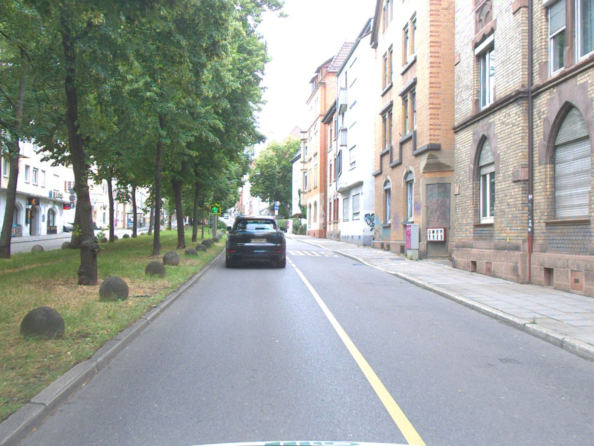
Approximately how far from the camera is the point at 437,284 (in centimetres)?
1481

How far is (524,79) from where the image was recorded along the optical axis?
15273 mm

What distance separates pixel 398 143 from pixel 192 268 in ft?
48.8

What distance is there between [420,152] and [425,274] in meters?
8.23

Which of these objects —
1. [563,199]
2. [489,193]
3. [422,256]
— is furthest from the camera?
[422,256]

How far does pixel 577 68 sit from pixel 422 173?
11.5m

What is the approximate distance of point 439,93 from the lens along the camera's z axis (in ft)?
77.3

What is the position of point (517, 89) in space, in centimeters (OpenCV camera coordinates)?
(569, -328, 1562)

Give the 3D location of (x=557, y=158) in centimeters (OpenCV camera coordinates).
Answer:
(621, -146, 1446)

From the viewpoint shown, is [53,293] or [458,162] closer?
[53,293]

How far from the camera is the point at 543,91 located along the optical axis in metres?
14.8

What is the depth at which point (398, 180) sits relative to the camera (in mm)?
28585

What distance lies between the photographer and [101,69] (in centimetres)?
1077

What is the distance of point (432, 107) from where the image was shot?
23543 millimetres

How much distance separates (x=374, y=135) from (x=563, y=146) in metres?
23.1

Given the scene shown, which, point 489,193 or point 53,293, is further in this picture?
point 489,193

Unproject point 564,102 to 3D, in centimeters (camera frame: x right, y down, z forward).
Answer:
(608, -260, 1377)

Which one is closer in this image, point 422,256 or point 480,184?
point 480,184

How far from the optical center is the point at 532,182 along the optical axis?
15.2 metres

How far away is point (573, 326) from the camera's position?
9.06 m

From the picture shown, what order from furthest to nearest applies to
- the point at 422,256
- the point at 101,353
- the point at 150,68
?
the point at 422,256 → the point at 150,68 → the point at 101,353

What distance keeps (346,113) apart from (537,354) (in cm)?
3623

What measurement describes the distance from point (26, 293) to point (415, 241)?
1713 cm
